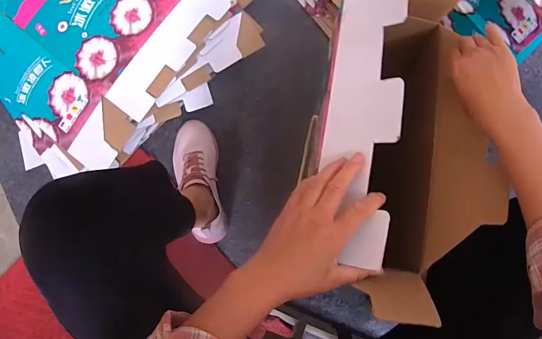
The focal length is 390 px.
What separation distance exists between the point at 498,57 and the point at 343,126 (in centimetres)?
18.5

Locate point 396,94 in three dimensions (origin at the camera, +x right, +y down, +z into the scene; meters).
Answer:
(0.129, -0.076, 0.380)

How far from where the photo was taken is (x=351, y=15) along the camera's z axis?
44.3cm

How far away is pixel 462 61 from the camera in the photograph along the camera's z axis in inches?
14.04

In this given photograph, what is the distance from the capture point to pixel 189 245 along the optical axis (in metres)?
0.738

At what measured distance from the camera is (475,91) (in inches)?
13.31

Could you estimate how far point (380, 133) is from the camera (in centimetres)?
38.4

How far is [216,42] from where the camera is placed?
31.65 inches

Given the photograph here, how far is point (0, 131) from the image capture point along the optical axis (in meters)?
0.847

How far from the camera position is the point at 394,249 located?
1.504 ft

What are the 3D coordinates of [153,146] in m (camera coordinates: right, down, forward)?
(-0.262, -0.049, 0.835)

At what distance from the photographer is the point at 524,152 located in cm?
29.6

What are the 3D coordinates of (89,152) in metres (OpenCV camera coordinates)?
(-0.376, -0.028, 0.740)
